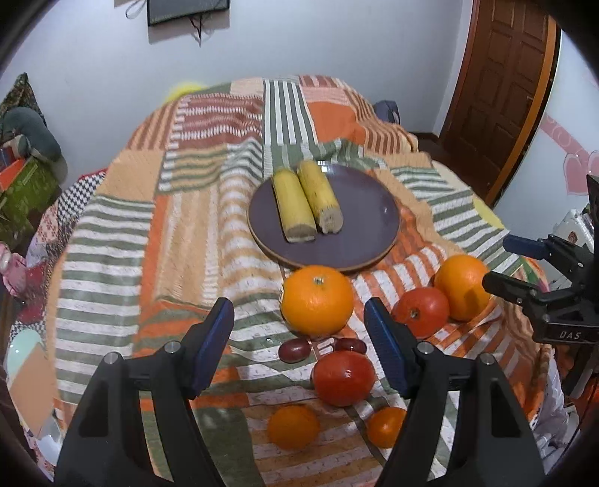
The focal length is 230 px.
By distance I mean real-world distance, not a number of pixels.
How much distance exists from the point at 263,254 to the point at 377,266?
12.5cm

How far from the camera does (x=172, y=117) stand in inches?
14.71

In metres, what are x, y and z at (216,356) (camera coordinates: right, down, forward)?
(-0.035, 0.047, 0.082)

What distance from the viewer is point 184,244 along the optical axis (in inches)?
10.43

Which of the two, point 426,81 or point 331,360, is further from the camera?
point 426,81

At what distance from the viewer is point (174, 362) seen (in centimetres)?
6.3

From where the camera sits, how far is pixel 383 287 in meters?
0.218

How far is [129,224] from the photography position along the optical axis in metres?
0.255

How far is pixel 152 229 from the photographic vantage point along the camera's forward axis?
27.1 centimetres

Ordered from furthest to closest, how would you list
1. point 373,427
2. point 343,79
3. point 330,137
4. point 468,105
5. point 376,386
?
1. point 468,105
2. point 343,79
3. point 330,137
4. point 376,386
5. point 373,427

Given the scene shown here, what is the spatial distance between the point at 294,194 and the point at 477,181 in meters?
2.107

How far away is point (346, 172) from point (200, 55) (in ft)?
3.665

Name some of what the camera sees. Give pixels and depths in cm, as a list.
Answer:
- tomato [343, 378]: 13.5 cm

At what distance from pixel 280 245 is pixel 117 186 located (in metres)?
0.289

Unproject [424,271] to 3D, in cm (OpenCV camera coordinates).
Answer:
(13.6, 3.2, 22.4)

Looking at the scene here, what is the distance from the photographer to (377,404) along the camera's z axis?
138mm

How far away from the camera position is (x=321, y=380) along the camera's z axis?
0.456 ft

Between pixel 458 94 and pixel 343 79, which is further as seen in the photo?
pixel 458 94
